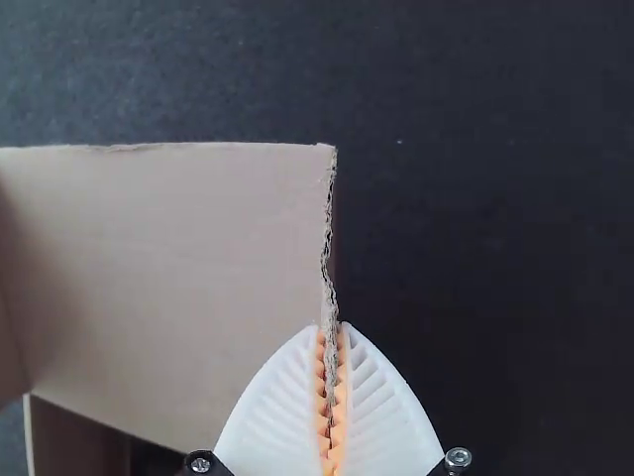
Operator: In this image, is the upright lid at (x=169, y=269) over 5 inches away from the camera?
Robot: yep
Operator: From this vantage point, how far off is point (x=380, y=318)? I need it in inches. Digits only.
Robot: 11
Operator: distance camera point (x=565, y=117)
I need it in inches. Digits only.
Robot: 10
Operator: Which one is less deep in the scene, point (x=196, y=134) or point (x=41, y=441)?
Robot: point (x=41, y=441)
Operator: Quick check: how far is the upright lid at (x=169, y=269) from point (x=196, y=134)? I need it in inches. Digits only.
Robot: 6
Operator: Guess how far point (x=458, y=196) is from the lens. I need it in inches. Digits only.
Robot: 11
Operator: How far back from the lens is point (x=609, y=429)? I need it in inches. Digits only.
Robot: 9
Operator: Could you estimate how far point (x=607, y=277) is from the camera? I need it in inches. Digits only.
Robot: 10
